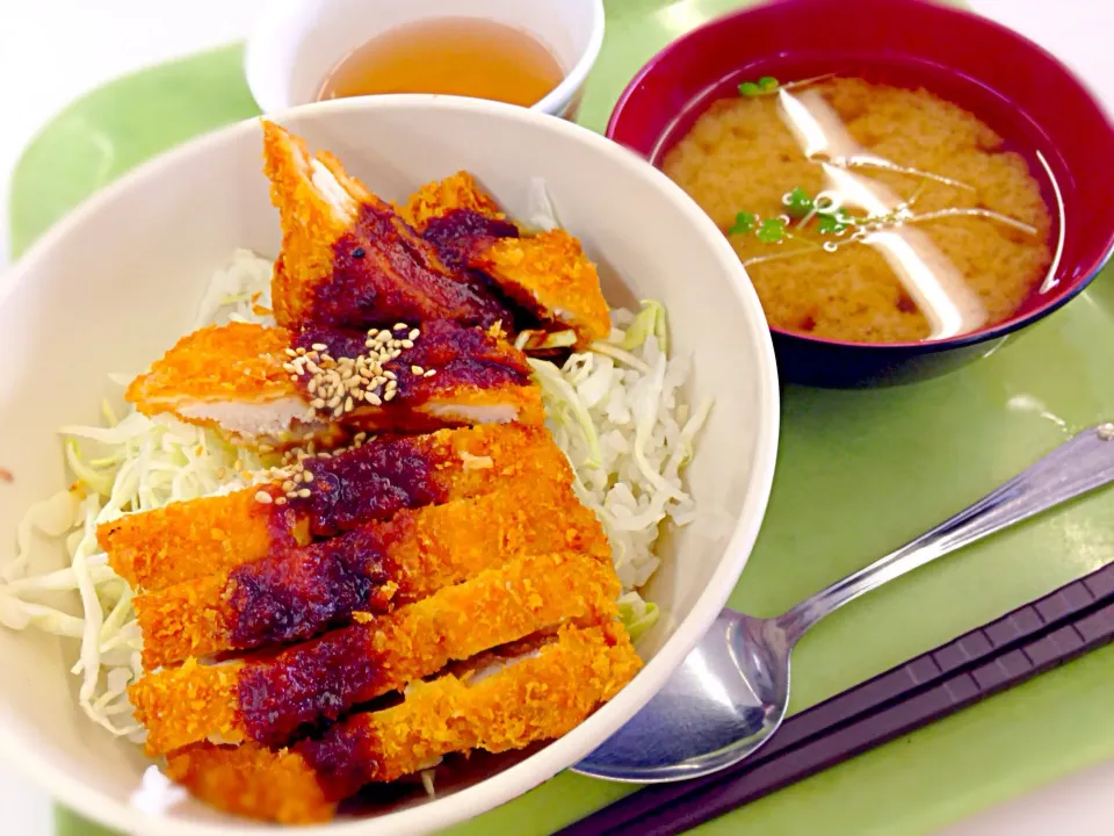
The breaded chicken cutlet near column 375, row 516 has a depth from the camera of 9.0 inches.
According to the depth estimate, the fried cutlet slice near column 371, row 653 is 8.4 inches from the camera.
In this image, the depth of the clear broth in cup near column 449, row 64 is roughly 13.2 inches.
